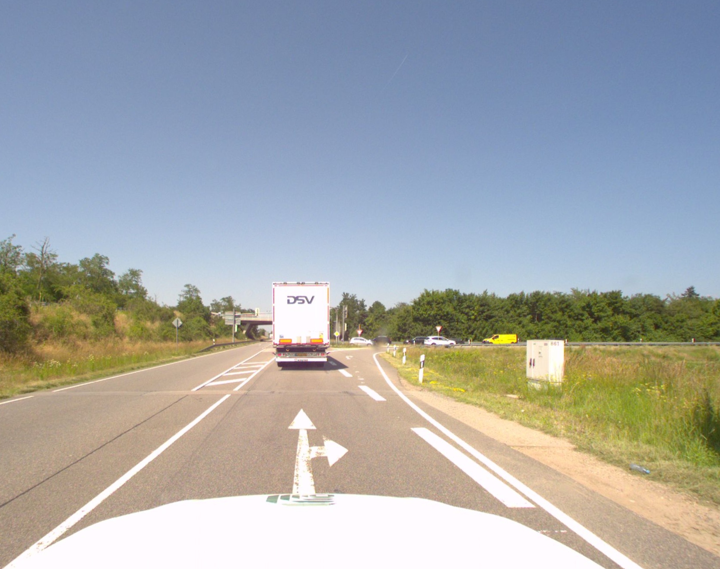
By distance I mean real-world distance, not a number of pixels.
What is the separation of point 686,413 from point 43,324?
29.1 meters

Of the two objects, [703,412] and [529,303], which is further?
[529,303]

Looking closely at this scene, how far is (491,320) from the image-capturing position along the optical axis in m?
80.0

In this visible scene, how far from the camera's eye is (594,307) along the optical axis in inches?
3331

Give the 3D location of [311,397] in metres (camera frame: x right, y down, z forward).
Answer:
(-1.24, 2.78, 10.11)

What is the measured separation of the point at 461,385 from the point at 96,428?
1069 centimetres

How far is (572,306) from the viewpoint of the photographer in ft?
279

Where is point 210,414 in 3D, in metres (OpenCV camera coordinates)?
(-2.94, 2.49, 7.59)

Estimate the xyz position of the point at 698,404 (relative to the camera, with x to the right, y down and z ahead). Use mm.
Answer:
(4650, 1708, 6541)

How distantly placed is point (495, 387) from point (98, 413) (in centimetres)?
1051

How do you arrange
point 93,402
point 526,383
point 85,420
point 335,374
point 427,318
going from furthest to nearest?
point 427,318 > point 335,374 > point 526,383 > point 93,402 > point 85,420

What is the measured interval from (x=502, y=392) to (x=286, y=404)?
6709mm

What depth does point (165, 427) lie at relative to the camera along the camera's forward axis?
638 cm

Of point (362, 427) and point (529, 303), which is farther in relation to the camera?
point (529, 303)

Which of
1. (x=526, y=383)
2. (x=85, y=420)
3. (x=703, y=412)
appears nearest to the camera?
(x=703, y=412)

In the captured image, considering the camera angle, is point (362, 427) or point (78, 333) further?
point (78, 333)

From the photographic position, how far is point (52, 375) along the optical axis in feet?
50.4

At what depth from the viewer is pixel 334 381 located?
14.3m

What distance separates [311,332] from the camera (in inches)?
731

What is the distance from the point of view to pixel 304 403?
9.18 metres

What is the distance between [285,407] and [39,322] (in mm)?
22836

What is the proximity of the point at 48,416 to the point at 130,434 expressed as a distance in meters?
2.76

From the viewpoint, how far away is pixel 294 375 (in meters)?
16.1
